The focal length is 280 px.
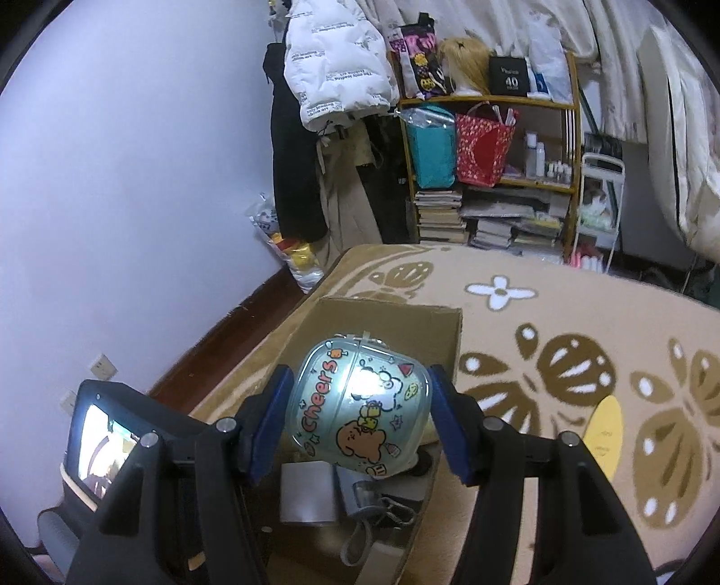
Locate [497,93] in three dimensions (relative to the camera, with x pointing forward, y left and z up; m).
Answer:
(0.704, -0.494, 0.739)

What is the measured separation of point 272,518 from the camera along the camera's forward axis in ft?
0.624

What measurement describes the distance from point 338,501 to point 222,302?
1.077 meters

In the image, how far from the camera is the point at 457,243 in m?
1.117

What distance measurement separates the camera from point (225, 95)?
81.5cm

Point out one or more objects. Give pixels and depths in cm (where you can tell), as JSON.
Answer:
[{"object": "shelf", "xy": [525, 183], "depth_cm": 84.6}, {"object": "rounded pale green case", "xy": [356, 410], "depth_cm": 10.1}, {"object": "yellow card", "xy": [605, 432]}, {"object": "box", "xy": [392, 324], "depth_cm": 27.0}]

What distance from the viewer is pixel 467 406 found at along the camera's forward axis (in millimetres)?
86

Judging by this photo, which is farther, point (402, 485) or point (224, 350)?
point (224, 350)

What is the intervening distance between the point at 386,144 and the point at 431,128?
0.319 meters

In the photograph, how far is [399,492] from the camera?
0.644 feet

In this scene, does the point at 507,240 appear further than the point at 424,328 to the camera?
Yes

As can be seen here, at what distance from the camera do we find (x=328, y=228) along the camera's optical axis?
112.3cm

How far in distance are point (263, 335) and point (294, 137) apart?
0.842 metres

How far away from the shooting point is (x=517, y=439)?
6.5 cm

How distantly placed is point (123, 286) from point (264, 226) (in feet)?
2.016

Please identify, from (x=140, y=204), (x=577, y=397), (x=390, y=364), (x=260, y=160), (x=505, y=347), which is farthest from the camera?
(x=260, y=160)

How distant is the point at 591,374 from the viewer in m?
0.243

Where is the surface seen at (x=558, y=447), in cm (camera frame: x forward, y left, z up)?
(5.9, -6.0, -4.5)
